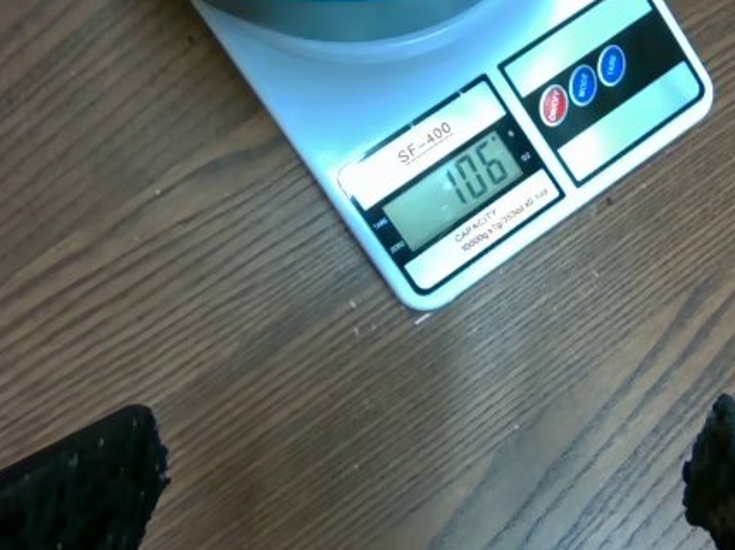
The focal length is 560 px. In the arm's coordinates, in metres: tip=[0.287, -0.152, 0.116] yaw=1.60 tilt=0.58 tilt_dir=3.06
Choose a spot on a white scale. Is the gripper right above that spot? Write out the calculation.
White scale: at (464, 126)
Going straight down, the gripper lands at: (413, 364)
Gap right in the image ≈ 0.018 m
Gap up in the image ≈ 0.090 m
Image right, in the arm's axes = (cos(yaw), sin(yaw)) = (cos(1.60), sin(1.60)) = (-0.029, 1.000)
Image up, in the arm's axes = (-sin(yaw), cos(yaw)) = (-1.000, -0.029)
Move = gap right × image right + gap up × image up = 0.018 × (-0.029, 1.000) + 0.090 × (-1.000, -0.029) = (-0.091, 0.015) m
Target = tip + move = (0.287, -0.152) + (-0.091, 0.015) = (0.196, -0.137) m
Length of the move = √((-0.091)² + 0.015²) = 0.092 m
Lined up (within 0.02 m)? 0.092 ≥ 0.02, so no
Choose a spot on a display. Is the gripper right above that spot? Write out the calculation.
Display: at (464, 181)
Going straight down, the gripper lands at: (413, 364)
Gap right in the image ≈ 0.018 m
Gap up in the image ≈ 0.070 m
Image right, in the arm's axes = (cos(yaw), sin(yaw)) = (cos(1.60), sin(1.60)) = (-0.029, 1.000)
Image up, in the arm's axes = (-sin(yaw), cos(yaw)) = (-1.000, -0.029)
Move = gap right × image right + gap up × image up = 0.018 × (-0.029, 1.000) + 0.070 × (-1.000, -0.029) = (-0.071, 0.016) m
Target = tip + move = (0.287, -0.152) + (-0.071, 0.016) = (0.216, -0.136) m
Length of the move = √((-0.071)² + 0.016²) = 0.073 m
Lined up (within 0.02 m)? 0.073 ≥ 0.02, so no
